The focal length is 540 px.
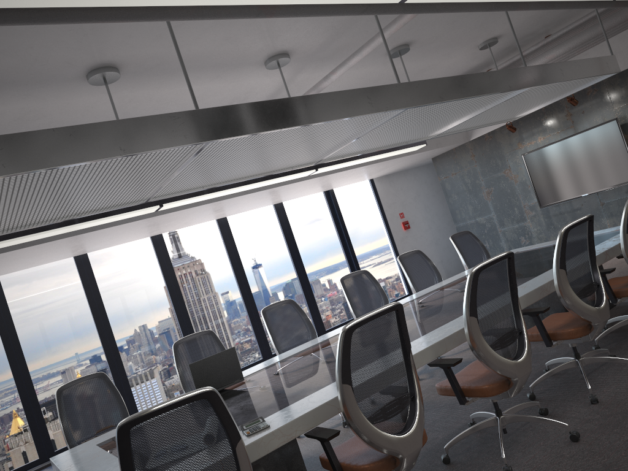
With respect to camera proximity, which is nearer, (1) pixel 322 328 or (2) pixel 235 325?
(2) pixel 235 325

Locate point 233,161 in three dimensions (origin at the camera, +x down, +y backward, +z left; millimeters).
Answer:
(-529, -3890, 572)

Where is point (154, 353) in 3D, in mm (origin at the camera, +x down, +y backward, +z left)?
(1760, -8109, 2382)

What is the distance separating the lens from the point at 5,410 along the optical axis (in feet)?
22.9

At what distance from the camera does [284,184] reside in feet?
24.9

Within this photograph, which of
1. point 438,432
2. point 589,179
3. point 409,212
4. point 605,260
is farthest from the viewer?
point 409,212

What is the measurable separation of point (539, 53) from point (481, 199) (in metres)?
3.13

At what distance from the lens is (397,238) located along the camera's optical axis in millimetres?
10989

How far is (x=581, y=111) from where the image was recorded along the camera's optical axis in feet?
26.9

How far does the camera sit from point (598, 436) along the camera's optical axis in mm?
3094

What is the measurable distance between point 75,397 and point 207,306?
4456mm

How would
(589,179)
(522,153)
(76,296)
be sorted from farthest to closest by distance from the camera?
(522,153)
(589,179)
(76,296)

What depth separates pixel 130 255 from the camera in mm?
8229

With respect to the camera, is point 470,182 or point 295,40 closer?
point 295,40

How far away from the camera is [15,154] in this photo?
2.52 m

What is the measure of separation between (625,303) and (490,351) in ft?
10.8

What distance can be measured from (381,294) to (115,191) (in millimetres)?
3358

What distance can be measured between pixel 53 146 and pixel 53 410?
5855mm

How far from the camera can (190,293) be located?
859 cm

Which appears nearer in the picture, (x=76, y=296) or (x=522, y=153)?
(x=76, y=296)

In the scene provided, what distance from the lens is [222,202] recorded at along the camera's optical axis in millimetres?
7244

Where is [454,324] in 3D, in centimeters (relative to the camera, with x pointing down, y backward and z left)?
(60, -368, -95)

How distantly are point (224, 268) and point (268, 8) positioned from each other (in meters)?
6.47
